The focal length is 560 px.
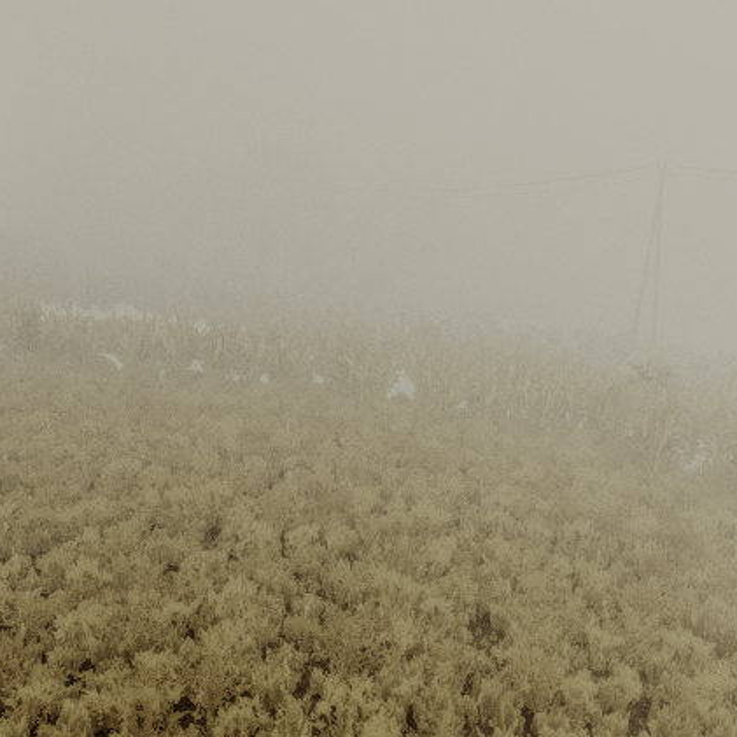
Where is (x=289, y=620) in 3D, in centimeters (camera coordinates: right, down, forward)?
(-87, 289, 654)

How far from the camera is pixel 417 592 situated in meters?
7.33

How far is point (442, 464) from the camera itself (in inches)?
464

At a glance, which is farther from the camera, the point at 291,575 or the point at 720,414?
the point at 720,414

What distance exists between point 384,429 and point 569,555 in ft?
22.7

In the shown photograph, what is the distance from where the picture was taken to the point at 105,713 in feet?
16.5

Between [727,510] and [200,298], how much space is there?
31301 millimetres

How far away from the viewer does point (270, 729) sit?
16.8 ft

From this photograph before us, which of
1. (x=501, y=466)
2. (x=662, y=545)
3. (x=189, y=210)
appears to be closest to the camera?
(x=662, y=545)

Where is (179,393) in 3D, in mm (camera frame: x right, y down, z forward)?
(-5014, 671, 15619)

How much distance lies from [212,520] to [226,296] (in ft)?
94.2

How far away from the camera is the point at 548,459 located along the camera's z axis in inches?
510

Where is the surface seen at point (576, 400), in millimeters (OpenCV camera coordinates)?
(6285, 959, 16290)

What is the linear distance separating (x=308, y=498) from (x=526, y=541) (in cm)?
397

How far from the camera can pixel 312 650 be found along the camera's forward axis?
664 centimetres

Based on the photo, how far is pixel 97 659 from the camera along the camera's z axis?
6.21 meters

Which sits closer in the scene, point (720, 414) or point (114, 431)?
point (114, 431)

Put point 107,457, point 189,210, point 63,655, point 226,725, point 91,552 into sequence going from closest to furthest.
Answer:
point 226,725 < point 63,655 < point 91,552 < point 107,457 < point 189,210

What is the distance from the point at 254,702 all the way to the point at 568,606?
3.92 m

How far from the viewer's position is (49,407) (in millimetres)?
14014

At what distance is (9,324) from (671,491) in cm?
2162

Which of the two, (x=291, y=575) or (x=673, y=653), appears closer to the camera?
(x=673, y=653)
